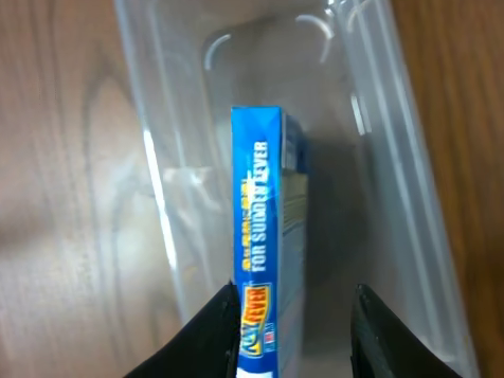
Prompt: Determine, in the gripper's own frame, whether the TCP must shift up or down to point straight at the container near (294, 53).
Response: Up

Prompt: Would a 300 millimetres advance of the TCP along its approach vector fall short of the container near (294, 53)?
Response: No

